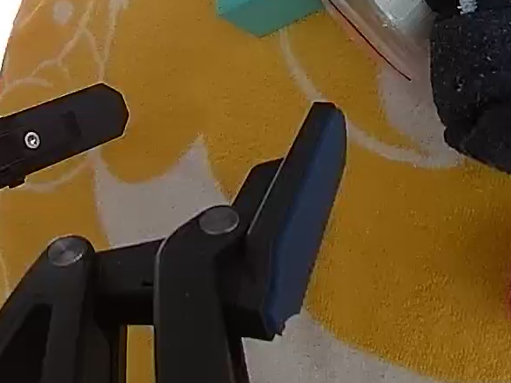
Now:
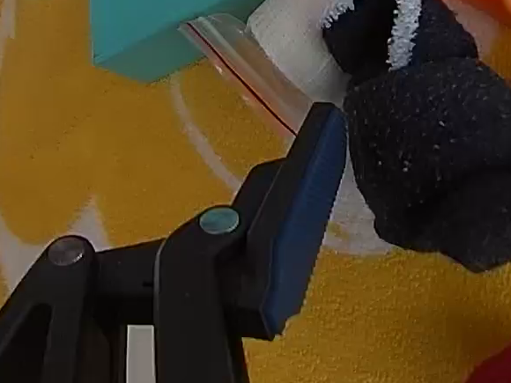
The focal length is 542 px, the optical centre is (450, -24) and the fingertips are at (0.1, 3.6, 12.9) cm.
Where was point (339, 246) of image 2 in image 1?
[419, 161]
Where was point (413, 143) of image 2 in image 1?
[466, 71]
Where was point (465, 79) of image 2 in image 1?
out of view
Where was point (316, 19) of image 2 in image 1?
out of view
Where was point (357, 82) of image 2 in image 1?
[439, 20]
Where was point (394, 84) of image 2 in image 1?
[460, 25]
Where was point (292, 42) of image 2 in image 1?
out of view
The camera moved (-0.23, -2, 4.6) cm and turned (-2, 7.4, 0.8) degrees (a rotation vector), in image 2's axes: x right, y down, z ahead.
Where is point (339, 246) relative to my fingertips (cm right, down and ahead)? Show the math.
Same point in image 1: (419, 161)
Lens distortion: too large to triangulate
Estimated depth: about 15.2 cm
Right of the camera: about -3.5 cm
Down from the camera: about 8.4 cm
From the fingertips = (right, down, depth) - fingertips = (-3.5, 8.4, 15.2) - (0.1, 3.6, 12.9) = (-3.6, 4.8, 2.3) cm
Is that point where the fingertips would close? no
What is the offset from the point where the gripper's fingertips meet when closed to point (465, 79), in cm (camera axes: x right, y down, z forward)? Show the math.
Same point in image 1: out of view, so can't triangulate
Estimated depth: about 12.0 cm
Right of the camera = (x - centre x) * depth / focal length = (465 - 450) * 12.0 / 542 = 0.3 cm
Down from the camera = (y - centre y) * depth / focal length = (79 - (-24)) * 12.0 / 542 = 2.3 cm
From the fingertips = (right, down, depth) - fingertips = (0.3, 2.3, 12.0) - (0.1, 3.6, 12.9) = (0.2, -1.3, -0.9) cm
Is that point where the fingertips would close? maybe
